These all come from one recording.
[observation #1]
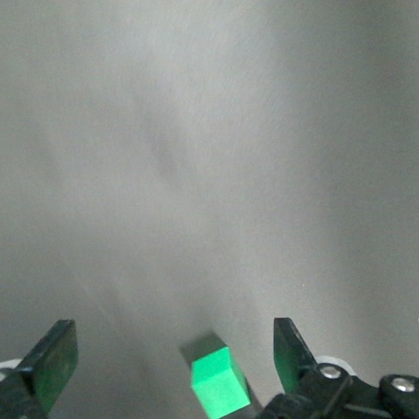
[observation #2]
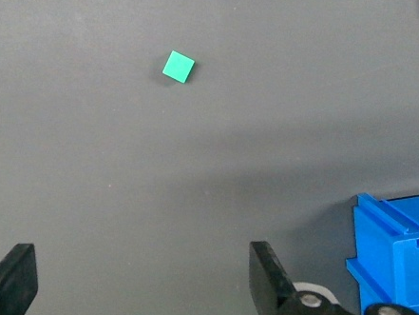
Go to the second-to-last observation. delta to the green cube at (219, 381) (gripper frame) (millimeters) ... right by 28; down by 81; forward by 98
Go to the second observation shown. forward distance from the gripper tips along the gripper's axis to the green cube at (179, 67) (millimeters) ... 392
